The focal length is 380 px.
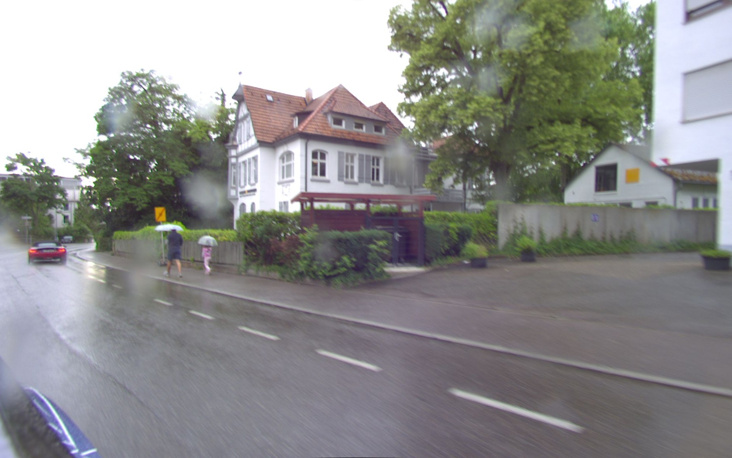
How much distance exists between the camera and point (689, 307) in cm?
618

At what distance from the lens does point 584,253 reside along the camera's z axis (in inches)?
653

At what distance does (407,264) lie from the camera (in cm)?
1265

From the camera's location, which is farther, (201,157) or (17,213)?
(17,213)

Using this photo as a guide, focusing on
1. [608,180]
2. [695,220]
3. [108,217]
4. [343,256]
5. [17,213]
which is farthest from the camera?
[17,213]

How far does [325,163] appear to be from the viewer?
102ft

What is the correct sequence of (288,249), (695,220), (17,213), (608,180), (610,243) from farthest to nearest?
1. (17,213)
2. (608,180)
3. (695,220)
4. (610,243)
5. (288,249)

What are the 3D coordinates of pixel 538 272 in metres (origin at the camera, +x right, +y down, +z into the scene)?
(4.90, 1.21, 10.49)

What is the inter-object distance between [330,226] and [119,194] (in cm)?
2640

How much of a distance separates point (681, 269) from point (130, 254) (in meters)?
26.6

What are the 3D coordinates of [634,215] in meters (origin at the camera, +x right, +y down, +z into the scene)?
(13.09, -0.59, 18.16)

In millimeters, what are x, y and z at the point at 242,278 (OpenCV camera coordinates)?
(-3778, 1577, 12185)

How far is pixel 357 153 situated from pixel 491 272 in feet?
58.7

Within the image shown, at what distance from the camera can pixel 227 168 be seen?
106 feet

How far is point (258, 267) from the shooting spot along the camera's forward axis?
41.3ft

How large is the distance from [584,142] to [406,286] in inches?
616

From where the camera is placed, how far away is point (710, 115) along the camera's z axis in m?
10.3

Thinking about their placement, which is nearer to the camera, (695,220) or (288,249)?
(288,249)

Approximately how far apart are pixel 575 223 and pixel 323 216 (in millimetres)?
12044

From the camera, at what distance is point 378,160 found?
93.3 feet

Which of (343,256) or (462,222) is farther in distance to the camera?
(462,222)

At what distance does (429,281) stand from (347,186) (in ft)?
57.2

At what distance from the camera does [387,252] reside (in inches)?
394
